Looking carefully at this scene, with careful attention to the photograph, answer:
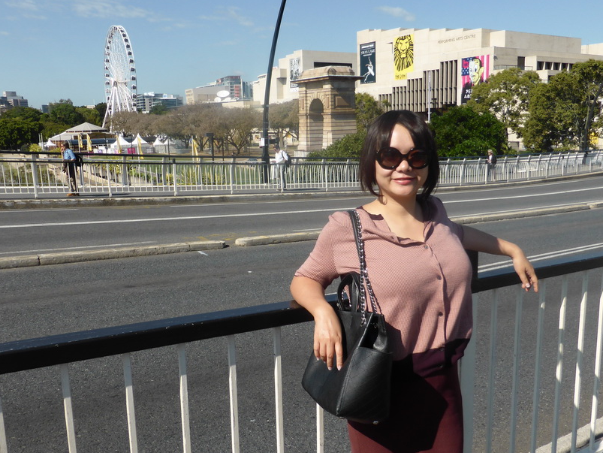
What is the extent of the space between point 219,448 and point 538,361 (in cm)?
204

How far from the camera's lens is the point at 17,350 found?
1.65m

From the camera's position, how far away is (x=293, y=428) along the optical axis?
13.1 ft

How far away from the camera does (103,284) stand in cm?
809

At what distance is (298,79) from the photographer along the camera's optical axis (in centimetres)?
4754

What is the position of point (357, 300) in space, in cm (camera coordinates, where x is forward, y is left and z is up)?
(185, -18, -24)

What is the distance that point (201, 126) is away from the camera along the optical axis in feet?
182

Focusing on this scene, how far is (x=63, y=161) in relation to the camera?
17.8 m

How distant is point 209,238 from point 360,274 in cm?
982

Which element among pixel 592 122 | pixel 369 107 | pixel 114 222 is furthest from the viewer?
pixel 369 107

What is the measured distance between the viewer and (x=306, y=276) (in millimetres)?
2049

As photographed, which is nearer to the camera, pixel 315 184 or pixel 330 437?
pixel 330 437

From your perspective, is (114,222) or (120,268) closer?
(120,268)

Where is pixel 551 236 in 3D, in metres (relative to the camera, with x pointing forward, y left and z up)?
(12.23, -5.39, -0.21)

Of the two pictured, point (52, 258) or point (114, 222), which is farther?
point (114, 222)

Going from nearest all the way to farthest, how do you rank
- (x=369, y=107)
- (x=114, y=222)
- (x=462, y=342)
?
(x=462, y=342), (x=114, y=222), (x=369, y=107)

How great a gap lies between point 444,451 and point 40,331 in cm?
511

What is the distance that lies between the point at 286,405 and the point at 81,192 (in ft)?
53.5

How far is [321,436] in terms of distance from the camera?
2.30 meters

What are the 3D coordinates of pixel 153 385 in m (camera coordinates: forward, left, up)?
(4.63, 1.16, -1.26)

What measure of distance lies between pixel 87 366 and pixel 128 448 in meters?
1.56

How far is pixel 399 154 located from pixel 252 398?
2929mm

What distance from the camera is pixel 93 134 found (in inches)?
3194
